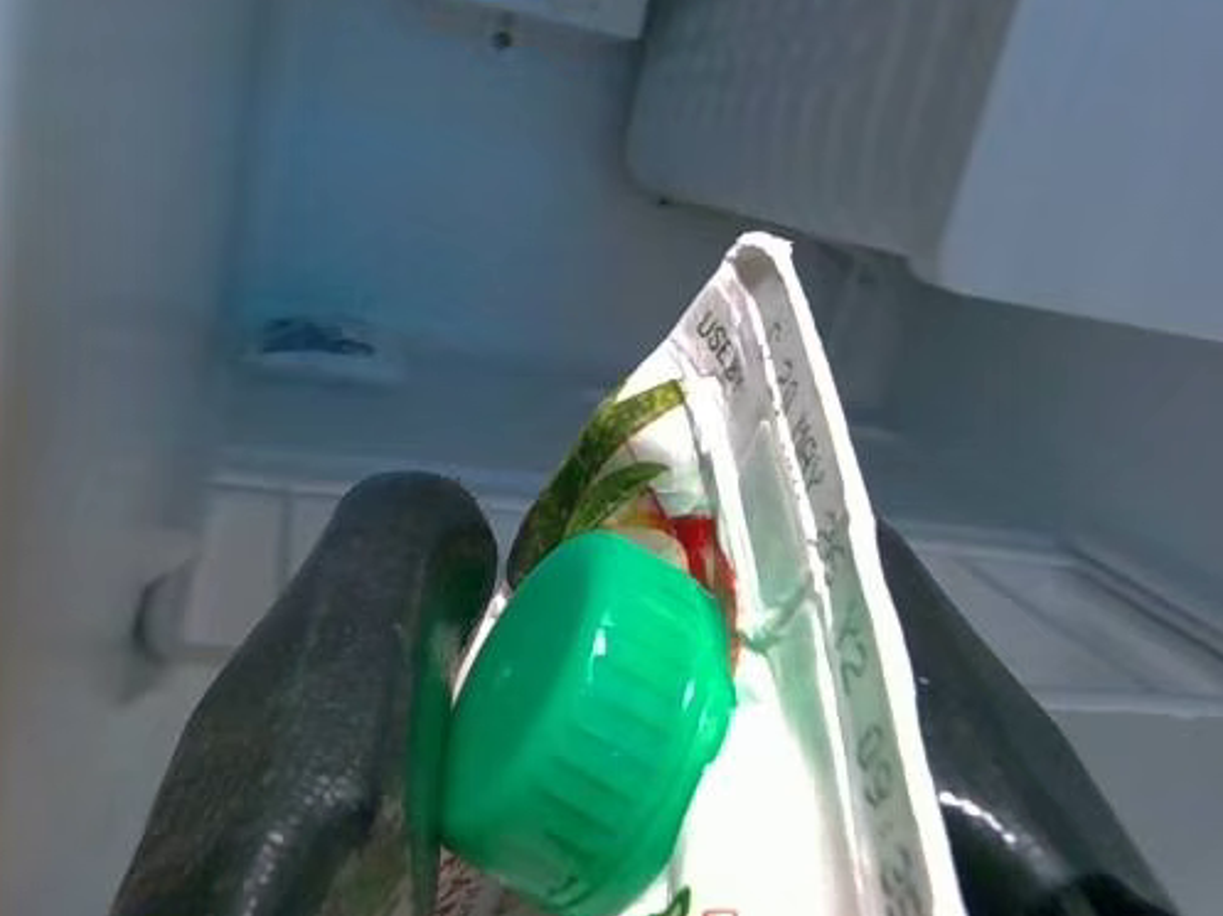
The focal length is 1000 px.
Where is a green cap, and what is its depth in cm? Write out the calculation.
Location: (594, 703)
Endpoints: (514, 886), (661, 561)
Size in the image = √((661 − 514)² + (886 − 561)²) = 357 px
Physical size ≈ 2.6 cm
Depth = focal length × physical size / size in the image = 1000 × 2.6 / 357 = 7.3 cm
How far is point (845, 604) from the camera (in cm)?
6.9
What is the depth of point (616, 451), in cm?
9.9
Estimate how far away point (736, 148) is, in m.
0.33
